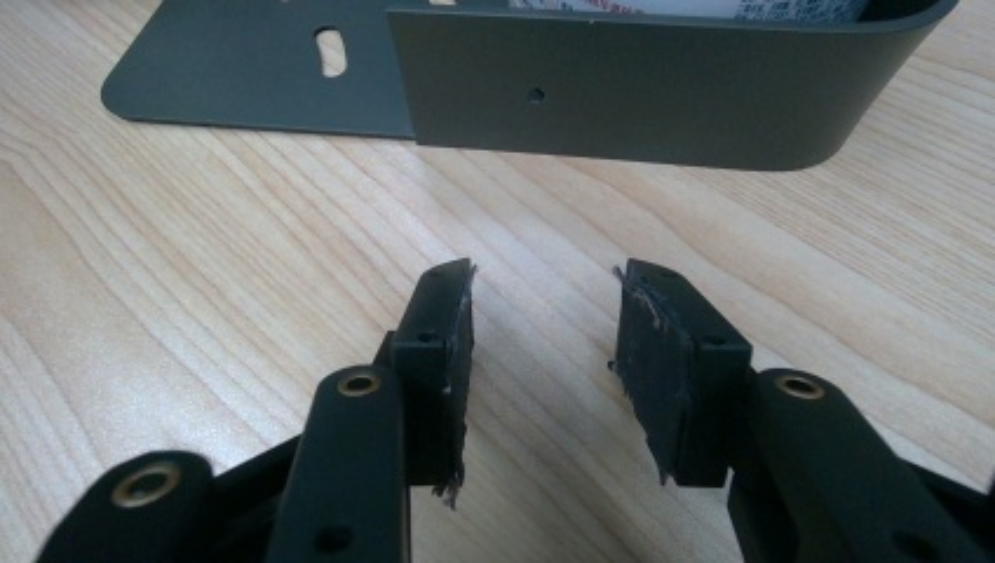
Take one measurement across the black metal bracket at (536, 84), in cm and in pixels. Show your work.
Physical size ≈ 21.3 cm
Edge pixels: (104, 84), (883, 84)
Apparent size = 883 - 104 = 779 px
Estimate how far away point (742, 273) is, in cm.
12.0
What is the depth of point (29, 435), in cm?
10.7
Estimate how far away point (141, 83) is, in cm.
15.6
